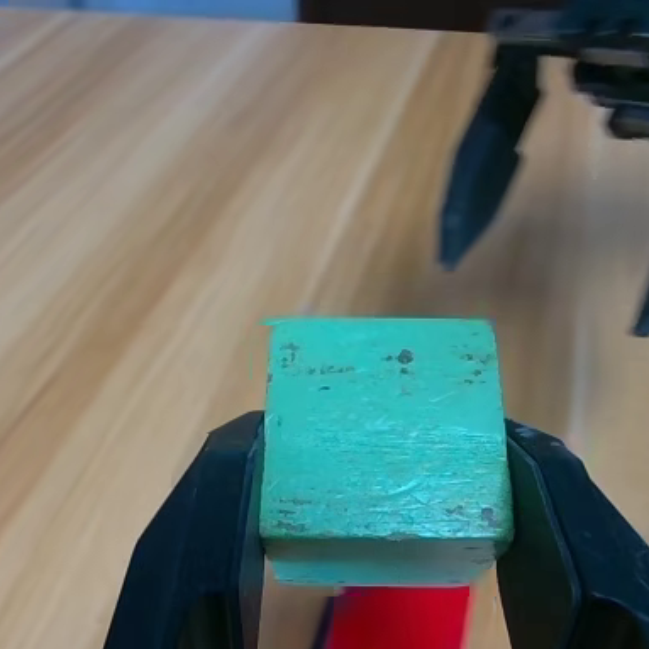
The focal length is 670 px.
In this image, the depth of the block is roughly four inches.
